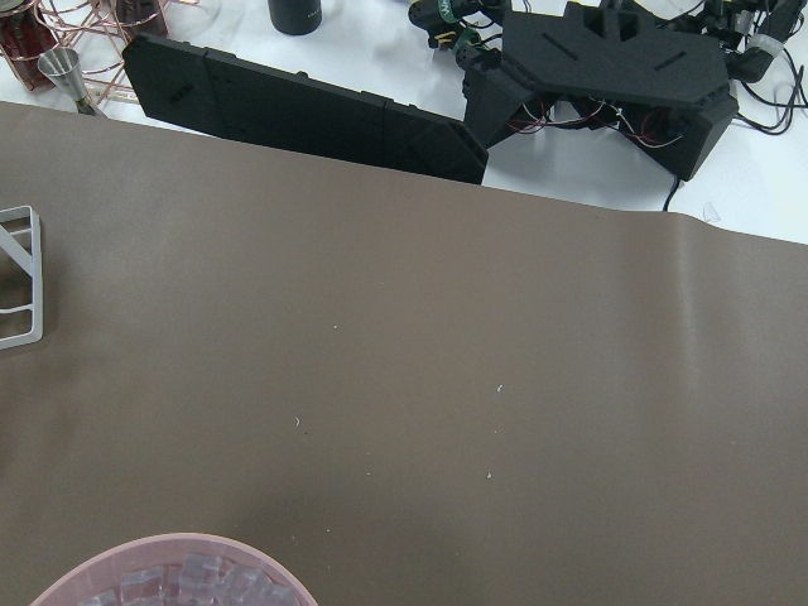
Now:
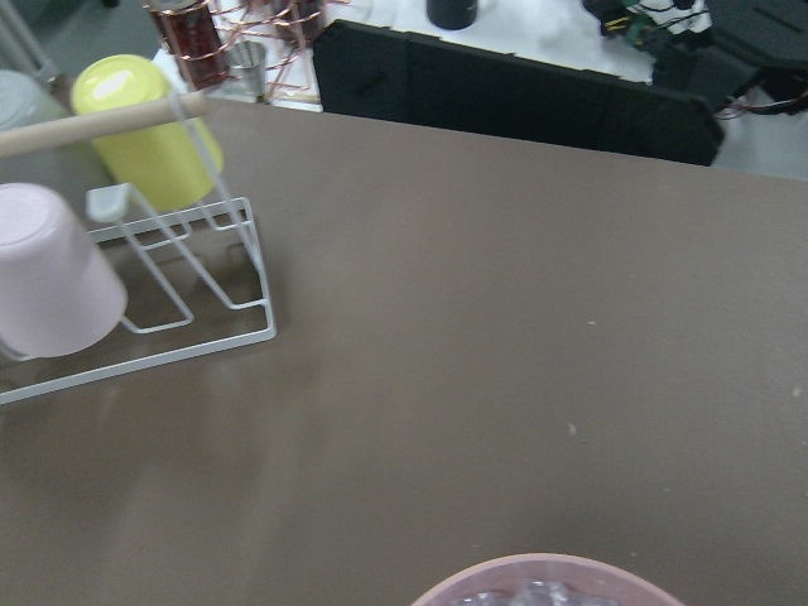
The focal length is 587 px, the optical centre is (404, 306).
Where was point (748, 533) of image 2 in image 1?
[433, 515]
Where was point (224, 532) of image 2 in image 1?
out of view
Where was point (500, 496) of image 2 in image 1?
[224, 483]
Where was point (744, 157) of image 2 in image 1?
[545, 169]
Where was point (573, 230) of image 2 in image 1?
[338, 241]
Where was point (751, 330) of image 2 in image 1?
[476, 336]
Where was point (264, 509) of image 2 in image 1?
[8, 494]
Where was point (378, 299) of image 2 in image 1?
[145, 303]
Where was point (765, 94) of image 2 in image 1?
[574, 109]
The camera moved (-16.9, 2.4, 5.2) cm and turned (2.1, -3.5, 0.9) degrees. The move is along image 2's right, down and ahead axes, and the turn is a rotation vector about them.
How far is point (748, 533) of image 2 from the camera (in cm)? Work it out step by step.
In image 1: (433, 515)
Lens distortion: small
Without the rotation = (433, 515) rotated by (-2.1, 3.5, -0.9) degrees = (473, 540)
Parallax in x = 473 - 748 = -275 px
Pixels from centre = 473 - 404 = 69 px
Depth = (focal length * move right - pixels from centre * move ahead) / parallax = (587 * (-16.9) - 69 * 5.2) / (-275) = (-9920.3 - 358.8) / (-275) = -10279.1 / (-275) = 37.4 cm
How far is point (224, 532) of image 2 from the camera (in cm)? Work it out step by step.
In image 1: out of view, so can't triangulate
Estimated depth ~ 37.9 cm
